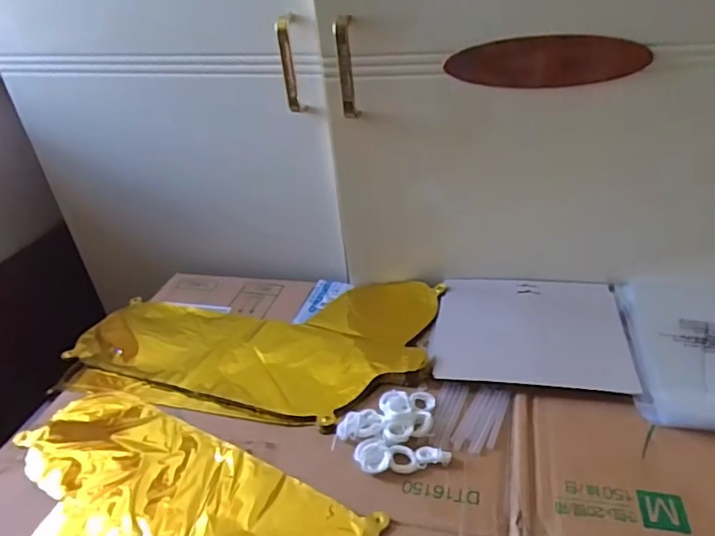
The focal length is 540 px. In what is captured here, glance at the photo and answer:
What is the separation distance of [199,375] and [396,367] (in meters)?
0.215

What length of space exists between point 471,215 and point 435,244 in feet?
0.200

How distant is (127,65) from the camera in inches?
38.24

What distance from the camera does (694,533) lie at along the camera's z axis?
0.395 m

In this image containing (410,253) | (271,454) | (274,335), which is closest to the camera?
(271,454)

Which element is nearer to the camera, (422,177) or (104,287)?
(422,177)

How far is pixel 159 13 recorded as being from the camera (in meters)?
0.978

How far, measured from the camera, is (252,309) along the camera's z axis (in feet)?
2.317

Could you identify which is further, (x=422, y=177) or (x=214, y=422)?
(x=422, y=177)

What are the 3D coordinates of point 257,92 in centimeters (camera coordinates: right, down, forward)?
(-20.4, -35.9, 112.6)

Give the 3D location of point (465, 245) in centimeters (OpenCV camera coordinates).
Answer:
(14.6, -3.1, 72.5)

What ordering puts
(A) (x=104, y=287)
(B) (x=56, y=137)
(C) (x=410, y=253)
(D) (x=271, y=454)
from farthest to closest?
1. (A) (x=104, y=287)
2. (B) (x=56, y=137)
3. (C) (x=410, y=253)
4. (D) (x=271, y=454)

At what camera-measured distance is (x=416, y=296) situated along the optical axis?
0.667 meters

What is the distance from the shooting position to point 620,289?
0.638m

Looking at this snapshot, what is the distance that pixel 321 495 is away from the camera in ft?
1.486

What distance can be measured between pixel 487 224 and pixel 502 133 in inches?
4.71

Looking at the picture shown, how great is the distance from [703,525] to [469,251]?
40.9cm

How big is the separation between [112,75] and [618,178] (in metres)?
0.826

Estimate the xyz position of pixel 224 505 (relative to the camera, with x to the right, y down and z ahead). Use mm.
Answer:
(-109, 195, 453)

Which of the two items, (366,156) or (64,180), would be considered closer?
(366,156)

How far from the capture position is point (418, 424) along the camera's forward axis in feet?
1.622

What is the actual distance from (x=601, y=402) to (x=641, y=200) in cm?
28.4

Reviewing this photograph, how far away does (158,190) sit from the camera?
3.523 feet
